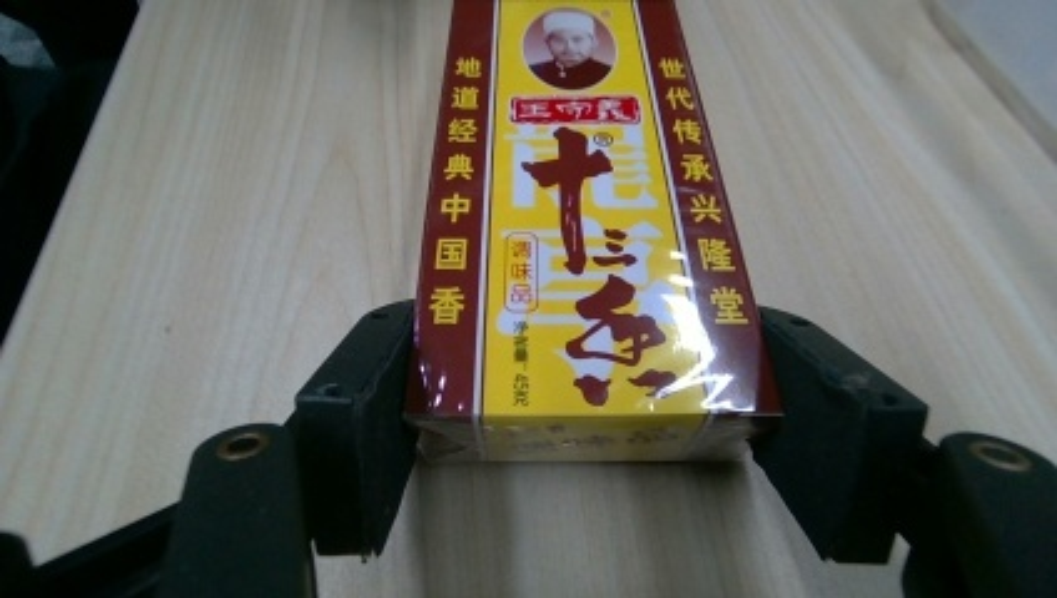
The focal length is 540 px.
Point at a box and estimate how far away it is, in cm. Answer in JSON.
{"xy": [592, 362], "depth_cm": 7.6}
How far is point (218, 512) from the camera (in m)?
0.054
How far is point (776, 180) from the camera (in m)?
0.143
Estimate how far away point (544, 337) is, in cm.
7.8
